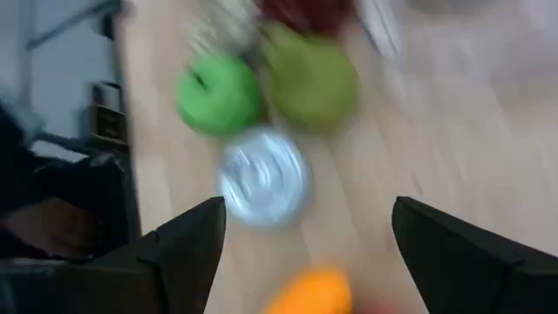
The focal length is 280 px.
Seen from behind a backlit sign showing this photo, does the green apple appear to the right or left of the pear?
Right
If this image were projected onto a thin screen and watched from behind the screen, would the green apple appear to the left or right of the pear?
Right
